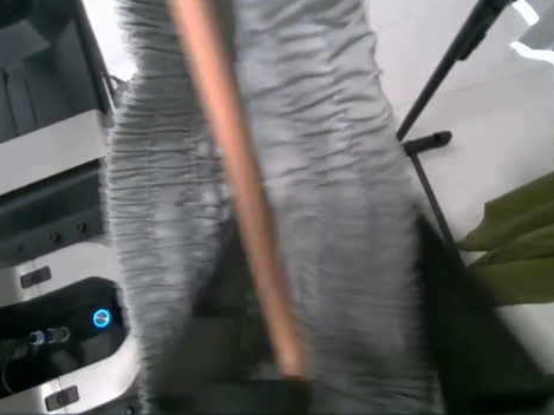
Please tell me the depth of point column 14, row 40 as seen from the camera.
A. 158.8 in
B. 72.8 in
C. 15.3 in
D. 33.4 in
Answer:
C.
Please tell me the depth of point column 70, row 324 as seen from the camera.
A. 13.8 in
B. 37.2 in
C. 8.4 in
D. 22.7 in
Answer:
A.
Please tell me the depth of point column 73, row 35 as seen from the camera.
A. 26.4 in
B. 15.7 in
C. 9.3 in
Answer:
B.
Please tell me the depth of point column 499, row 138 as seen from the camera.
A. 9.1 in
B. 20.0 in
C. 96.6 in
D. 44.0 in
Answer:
D.
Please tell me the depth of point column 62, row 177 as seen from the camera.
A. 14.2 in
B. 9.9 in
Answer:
A.
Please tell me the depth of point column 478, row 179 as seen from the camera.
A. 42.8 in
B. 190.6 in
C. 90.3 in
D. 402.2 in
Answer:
A.
